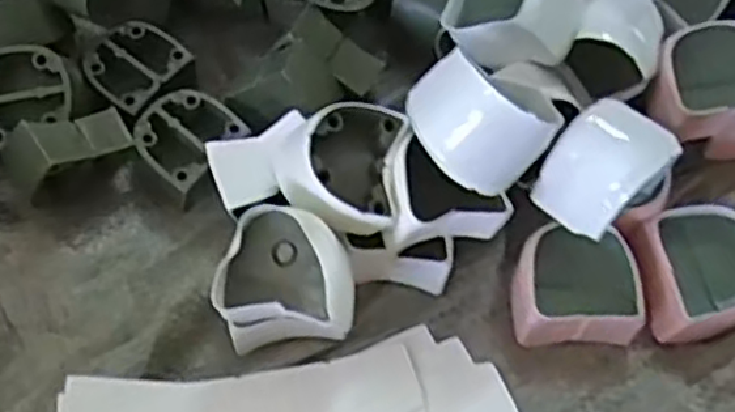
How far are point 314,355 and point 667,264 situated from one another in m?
0.144

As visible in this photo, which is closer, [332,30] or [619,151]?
[619,151]

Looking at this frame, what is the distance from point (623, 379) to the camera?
0.350m

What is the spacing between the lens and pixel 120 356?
32.3 cm

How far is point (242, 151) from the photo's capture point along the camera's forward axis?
1.148 ft

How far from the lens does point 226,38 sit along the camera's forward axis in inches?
16.81

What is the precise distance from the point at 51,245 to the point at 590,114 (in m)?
0.227

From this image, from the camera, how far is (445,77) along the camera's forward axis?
320 millimetres

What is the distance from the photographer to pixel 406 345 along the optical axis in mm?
351

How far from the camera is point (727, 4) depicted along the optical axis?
0.384m

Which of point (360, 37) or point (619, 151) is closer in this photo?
point (619, 151)

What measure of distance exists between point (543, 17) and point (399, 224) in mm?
100

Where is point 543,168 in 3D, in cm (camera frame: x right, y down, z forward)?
(6.8, -1.5, 34.1)

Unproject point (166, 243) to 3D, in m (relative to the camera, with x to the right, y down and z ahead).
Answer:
(-0.088, 0.017, 0.369)

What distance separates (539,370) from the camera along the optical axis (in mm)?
349

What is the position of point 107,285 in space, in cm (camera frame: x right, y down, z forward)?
(-10.8, 3.3, 34.9)

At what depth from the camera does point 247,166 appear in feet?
1.139

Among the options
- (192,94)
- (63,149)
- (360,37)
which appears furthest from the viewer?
(360,37)

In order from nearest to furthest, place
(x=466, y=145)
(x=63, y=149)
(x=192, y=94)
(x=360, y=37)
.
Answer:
(x=466, y=145) < (x=63, y=149) < (x=192, y=94) < (x=360, y=37)

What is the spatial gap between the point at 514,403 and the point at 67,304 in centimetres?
18.2

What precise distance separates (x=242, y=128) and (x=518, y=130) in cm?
13.2

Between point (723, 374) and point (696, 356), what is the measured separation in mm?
12
